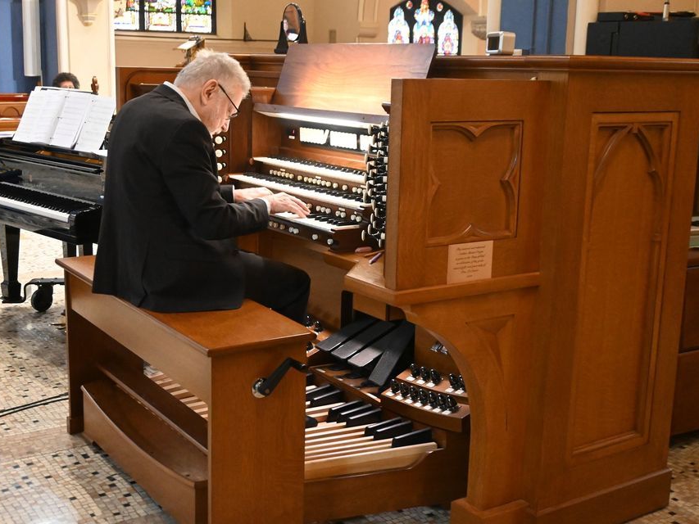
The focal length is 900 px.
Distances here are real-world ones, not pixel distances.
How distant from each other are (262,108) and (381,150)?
1273 millimetres

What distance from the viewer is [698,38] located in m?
3.44

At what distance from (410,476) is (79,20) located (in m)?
9.79

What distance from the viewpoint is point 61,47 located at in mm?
11086

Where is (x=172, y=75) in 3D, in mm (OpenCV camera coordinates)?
(-906, -955, 4582)

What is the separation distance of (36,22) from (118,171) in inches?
371

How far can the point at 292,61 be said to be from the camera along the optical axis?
4051 mm

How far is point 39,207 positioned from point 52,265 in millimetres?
2057

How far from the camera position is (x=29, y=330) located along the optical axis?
15.7ft

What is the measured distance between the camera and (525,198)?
255 centimetres

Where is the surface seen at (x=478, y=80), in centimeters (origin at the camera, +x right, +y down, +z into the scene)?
(34, -47, 235)

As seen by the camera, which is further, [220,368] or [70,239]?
[70,239]

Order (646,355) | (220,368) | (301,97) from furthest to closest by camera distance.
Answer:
(301,97) > (646,355) > (220,368)

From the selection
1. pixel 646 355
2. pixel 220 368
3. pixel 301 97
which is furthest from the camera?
pixel 301 97

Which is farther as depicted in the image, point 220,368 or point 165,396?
point 165,396

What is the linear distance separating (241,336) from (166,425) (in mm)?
776

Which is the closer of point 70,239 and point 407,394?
point 407,394

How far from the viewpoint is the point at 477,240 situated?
8.11 ft

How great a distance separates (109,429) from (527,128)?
5.91ft

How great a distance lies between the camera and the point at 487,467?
2650mm

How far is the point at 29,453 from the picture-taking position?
333 cm

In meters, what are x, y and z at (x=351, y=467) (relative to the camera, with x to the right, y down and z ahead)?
(0.01, 0.64, 2.80)

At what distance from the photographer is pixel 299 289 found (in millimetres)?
3300
